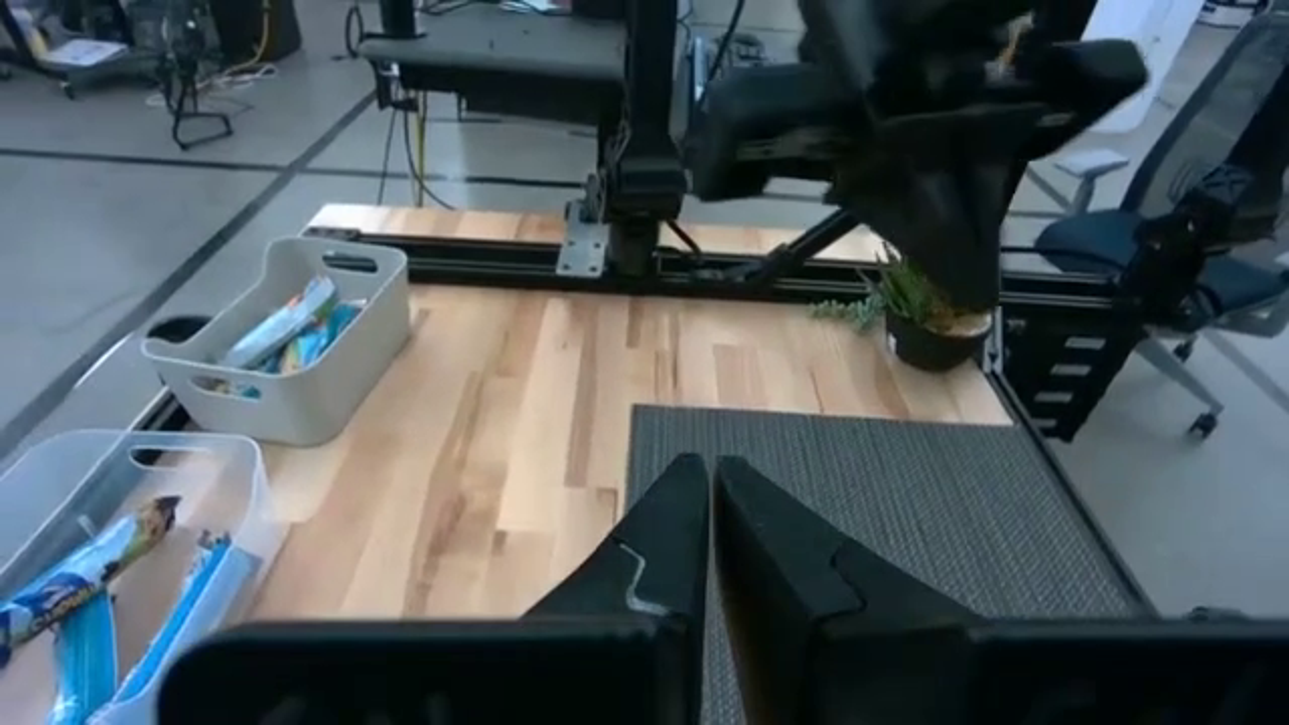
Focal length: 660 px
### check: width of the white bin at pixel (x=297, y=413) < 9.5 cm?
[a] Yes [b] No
b

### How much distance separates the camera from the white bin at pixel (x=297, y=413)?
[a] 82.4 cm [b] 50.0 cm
b

